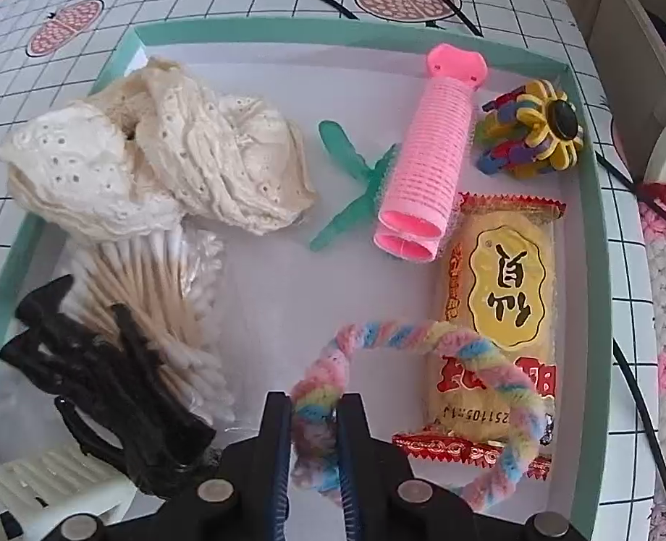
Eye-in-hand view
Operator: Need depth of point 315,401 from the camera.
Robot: 0.122 metres
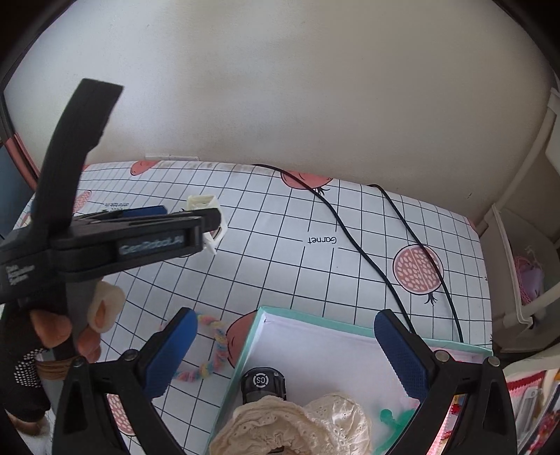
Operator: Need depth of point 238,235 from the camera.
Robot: 0.228 metres
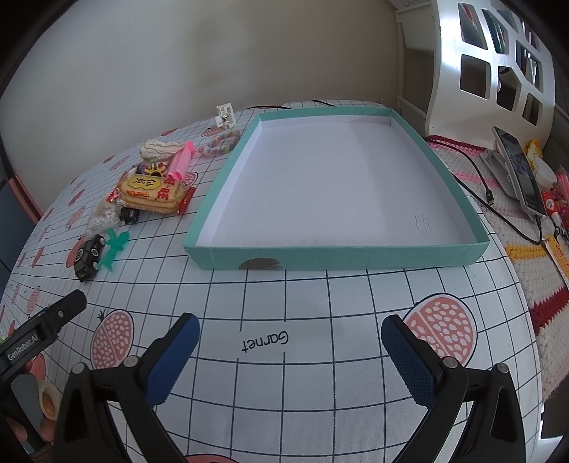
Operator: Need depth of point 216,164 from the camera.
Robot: 0.286 metres
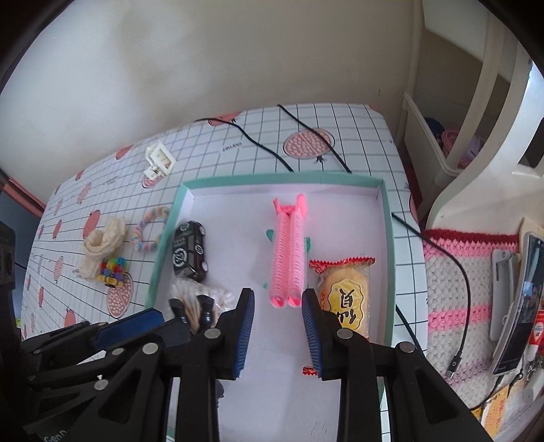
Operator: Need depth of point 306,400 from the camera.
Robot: 0.146 metres
